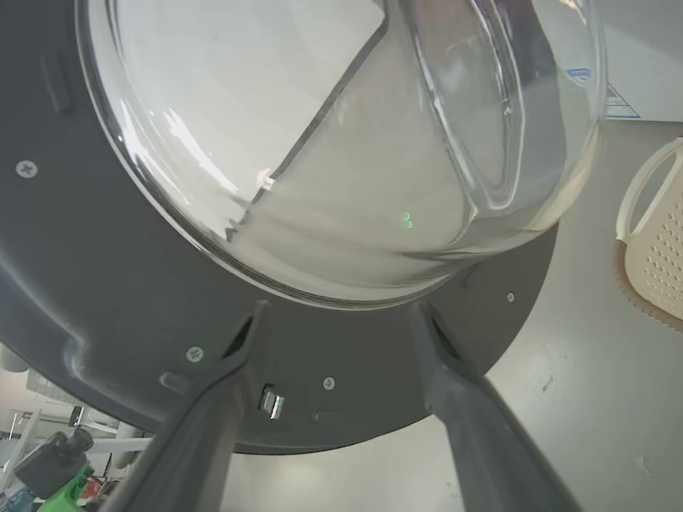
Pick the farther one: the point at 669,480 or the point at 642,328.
The point at 642,328 is further away.
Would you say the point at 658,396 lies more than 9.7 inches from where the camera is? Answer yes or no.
yes
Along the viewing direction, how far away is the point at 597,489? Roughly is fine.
Somewhere near 16 inches.
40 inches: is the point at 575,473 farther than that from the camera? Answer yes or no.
no
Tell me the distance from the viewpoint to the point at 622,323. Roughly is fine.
19 inches from the camera.
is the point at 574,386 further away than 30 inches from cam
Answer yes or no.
no
